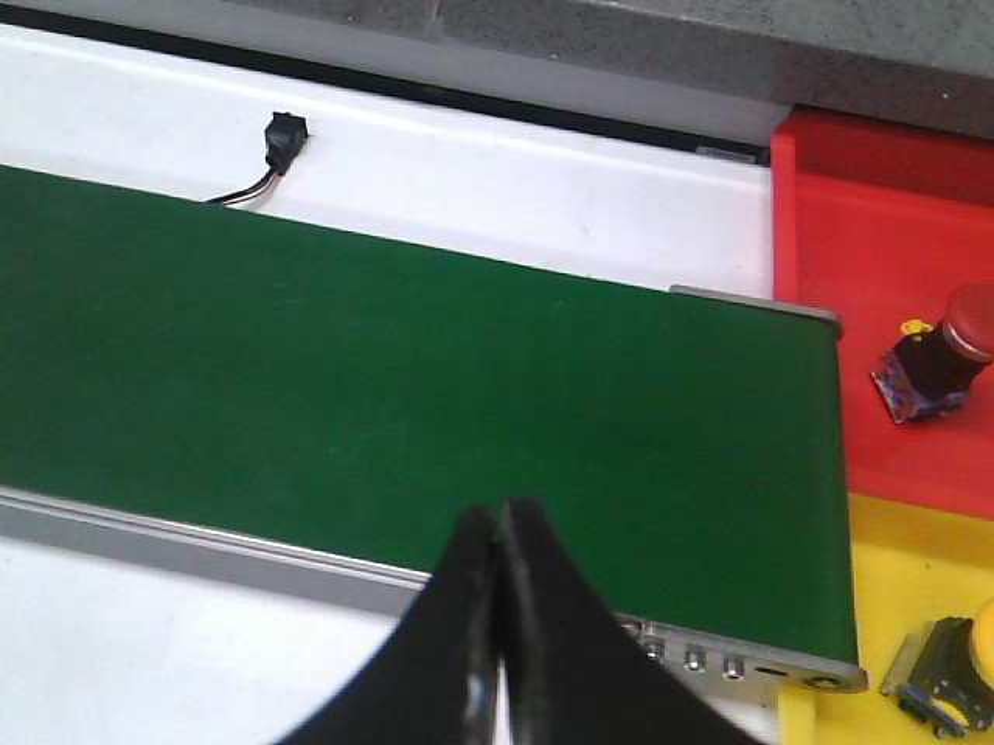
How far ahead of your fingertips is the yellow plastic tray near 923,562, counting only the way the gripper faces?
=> Roughly 20.5cm
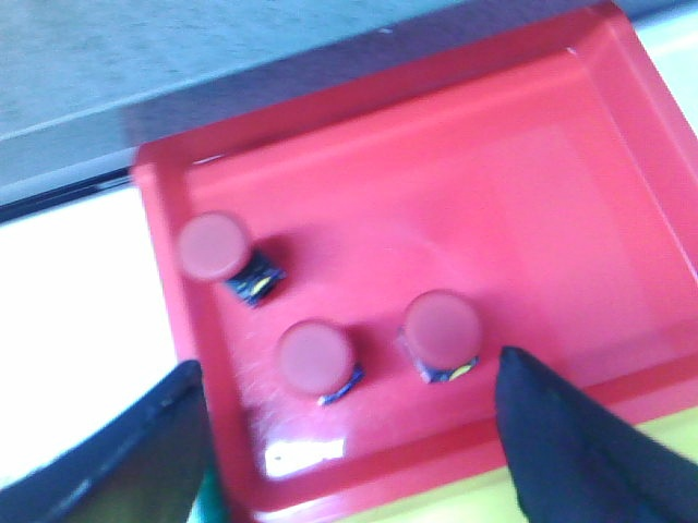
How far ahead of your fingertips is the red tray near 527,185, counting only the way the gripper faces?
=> Roughly 24.2cm
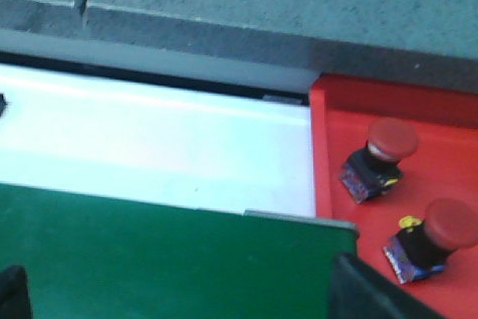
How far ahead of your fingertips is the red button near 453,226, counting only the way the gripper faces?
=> Roughly 20.1cm
